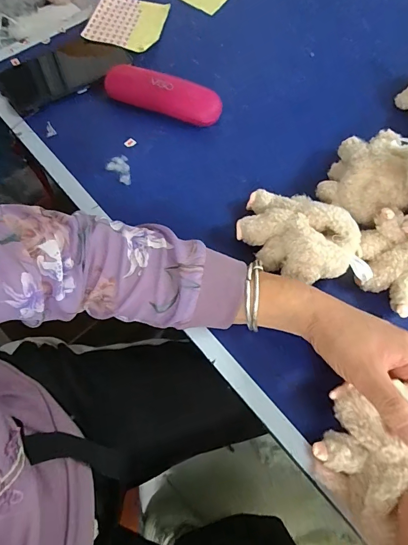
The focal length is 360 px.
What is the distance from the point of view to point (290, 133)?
44.6cm

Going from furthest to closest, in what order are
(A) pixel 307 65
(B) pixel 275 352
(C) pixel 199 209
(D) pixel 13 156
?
(D) pixel 13 156
(A) pixel 307 65
(C) pixel 199 209
(B) pixel 275 352

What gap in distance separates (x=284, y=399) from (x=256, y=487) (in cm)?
54.0

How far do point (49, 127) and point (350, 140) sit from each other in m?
0.365

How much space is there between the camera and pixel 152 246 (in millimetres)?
327

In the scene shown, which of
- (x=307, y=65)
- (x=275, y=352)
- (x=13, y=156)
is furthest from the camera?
(x=13, y=156)

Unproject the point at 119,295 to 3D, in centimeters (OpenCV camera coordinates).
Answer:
(-7.5, 1.9, 32.2)

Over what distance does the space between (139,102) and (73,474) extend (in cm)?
43.3

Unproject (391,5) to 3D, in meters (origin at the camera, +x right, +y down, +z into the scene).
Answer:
(0.308, -0.440, 0.556)

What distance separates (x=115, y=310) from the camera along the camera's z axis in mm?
331

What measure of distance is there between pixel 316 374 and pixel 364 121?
1.122 ft

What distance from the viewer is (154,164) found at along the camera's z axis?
0.438m

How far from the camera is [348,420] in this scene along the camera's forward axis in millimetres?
294

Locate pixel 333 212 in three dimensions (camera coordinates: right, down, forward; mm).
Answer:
(125, -59, 344)

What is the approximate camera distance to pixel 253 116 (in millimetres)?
456

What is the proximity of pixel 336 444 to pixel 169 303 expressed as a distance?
6.84 inches

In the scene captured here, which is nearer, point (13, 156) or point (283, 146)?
point (283, 146)

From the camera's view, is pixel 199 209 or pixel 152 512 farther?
pixel 152 512

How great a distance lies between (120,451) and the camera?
17.66 inches

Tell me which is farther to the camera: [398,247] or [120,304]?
[398,247]

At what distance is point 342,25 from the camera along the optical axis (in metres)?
0.538

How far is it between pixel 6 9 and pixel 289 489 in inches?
38.65

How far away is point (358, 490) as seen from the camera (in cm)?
29.1
